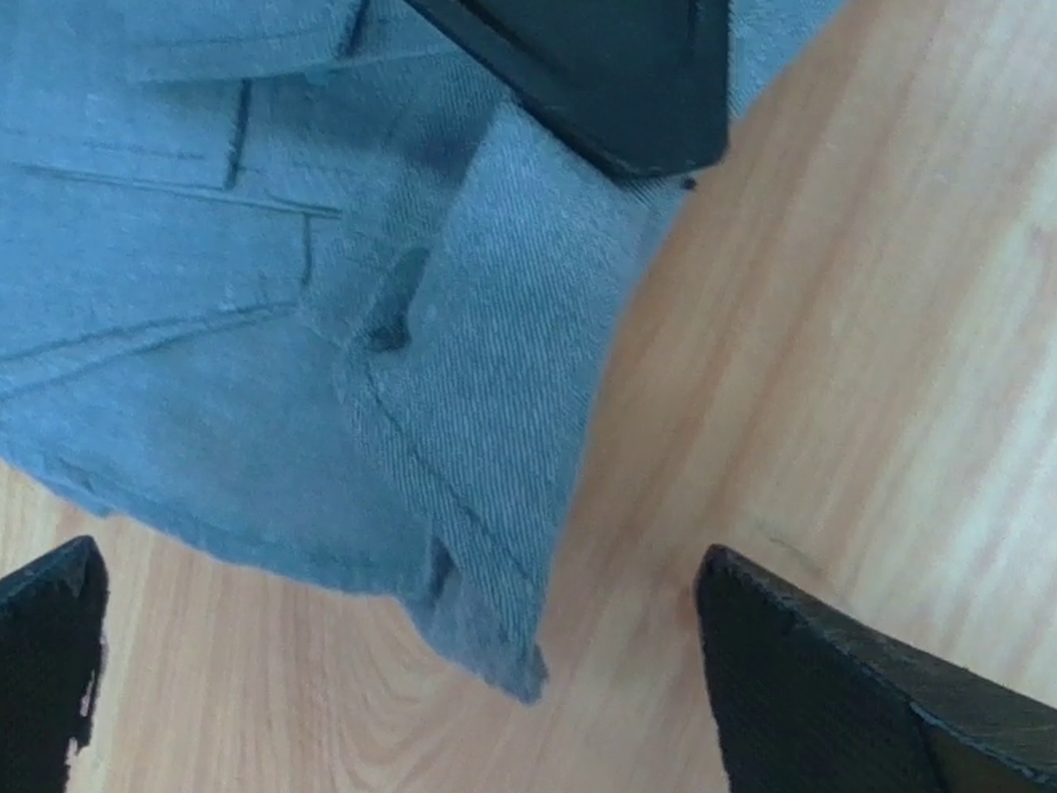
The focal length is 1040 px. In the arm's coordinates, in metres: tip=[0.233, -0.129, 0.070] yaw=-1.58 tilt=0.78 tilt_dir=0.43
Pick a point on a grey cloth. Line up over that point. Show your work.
Grey cloth: at (264, 264)
Where the gripper would land: (525, 486)
Error right in the picture ≈ -0.050 m
Error up in the picture ≈ 0.044 m
Picture right, in the arm's axes = (cos(yaw), sin(yaw)) = (cos(-1.58), sin(-1.58)) = (-0.009, -1.000)
Picture up, in the arm's axes = (-sin(yaw), cos(yaw)) = (1.000, -0.009)
Move = error right × picture right + error up × picture up = -0.050 × (-0.009, -1.000) + 0.044 × (1.000, -0.009) = (0.044, 0.050) m
New position = tip + move = (0.233, -0.129) + (0.044, 0.050) = (0.277, -0.079) m
Distance to move = √(0.044² + 0.050²) = 0.067 m
Lined up already (within 0.02 m)? 0.067 ≥ 0.02, so no
